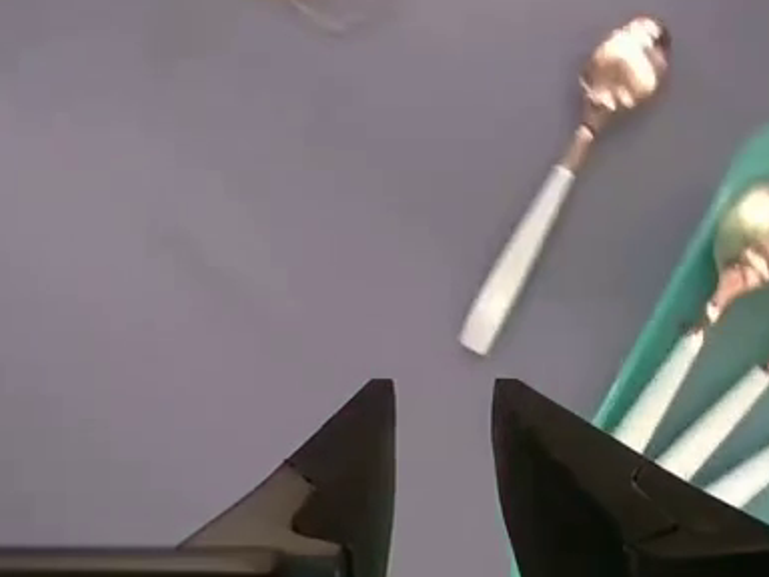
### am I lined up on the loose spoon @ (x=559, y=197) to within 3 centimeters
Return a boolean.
false

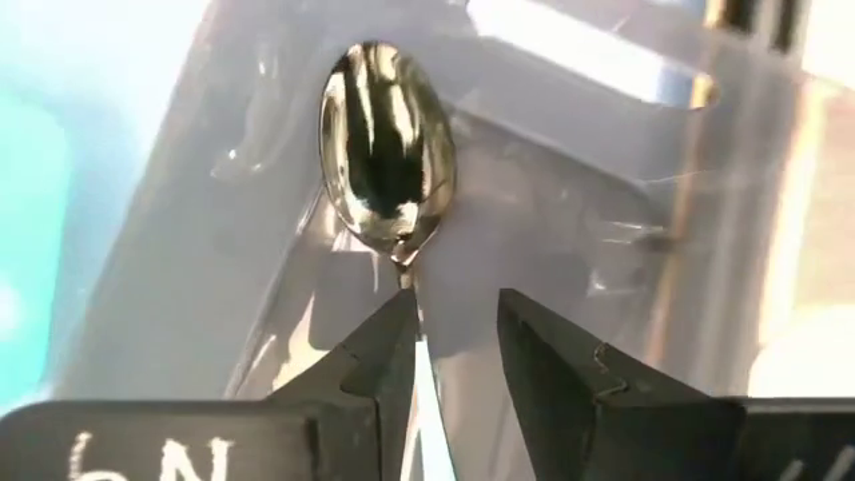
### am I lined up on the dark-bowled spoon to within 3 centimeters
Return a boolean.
false

